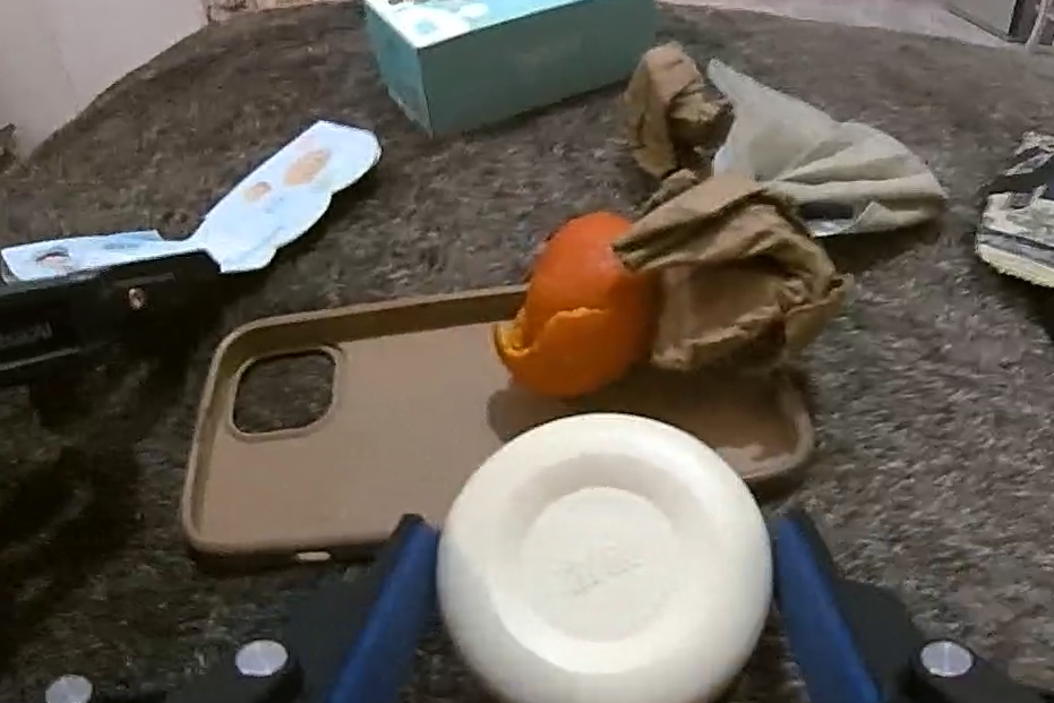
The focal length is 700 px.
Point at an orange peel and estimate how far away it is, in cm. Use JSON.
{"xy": [581, 317], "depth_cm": 14.8}
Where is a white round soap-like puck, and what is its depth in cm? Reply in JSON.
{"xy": [602, 594], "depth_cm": 10.6}
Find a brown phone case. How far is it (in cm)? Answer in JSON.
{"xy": [371, 425], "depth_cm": 16.4}
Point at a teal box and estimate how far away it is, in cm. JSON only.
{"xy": [507, 45], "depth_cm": 25.0}
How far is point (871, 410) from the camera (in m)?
0.167
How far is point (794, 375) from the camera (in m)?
0.176
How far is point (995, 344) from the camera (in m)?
0.183
